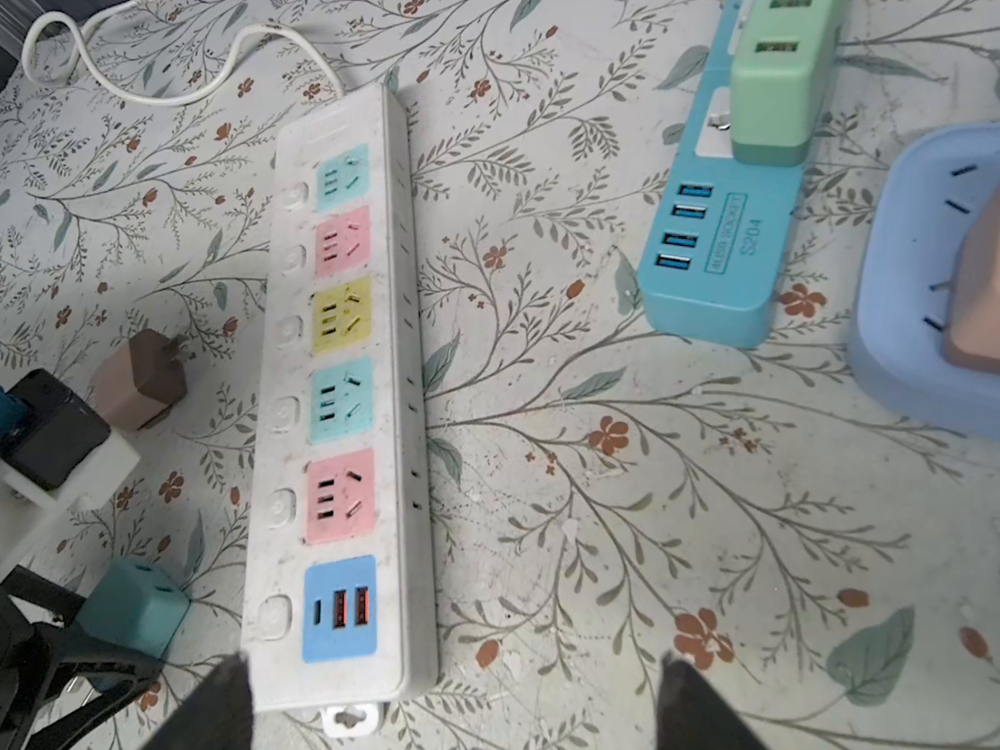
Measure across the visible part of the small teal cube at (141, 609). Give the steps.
Actual span ≈ 4.4 cm
Edge pixels: (95, 587), (178, 627)
Span in pixels = √((178 − 95)² + (627 − 587)²) = 92 px
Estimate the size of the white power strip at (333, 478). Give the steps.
Actual span ≈ 30.7 cm
Edge pixels: (321, 108), (342, 735)
Span in pixels = √((342 − 321)² + (735 − 108)²) = 627 px
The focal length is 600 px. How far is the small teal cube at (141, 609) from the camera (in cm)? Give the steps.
Depth = focal length × actual span ÷ span in pixels = 600 × 4.4 ÷ 92 = 28.7 cm
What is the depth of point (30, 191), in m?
0.55
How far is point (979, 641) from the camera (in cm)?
18.1
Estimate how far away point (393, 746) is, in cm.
23.8
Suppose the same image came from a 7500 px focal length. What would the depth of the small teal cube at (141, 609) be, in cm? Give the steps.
Depth = focal length × actual span ÷ span in pixels = 7500 × 4.4 ÷ 92 = 358.7 cm
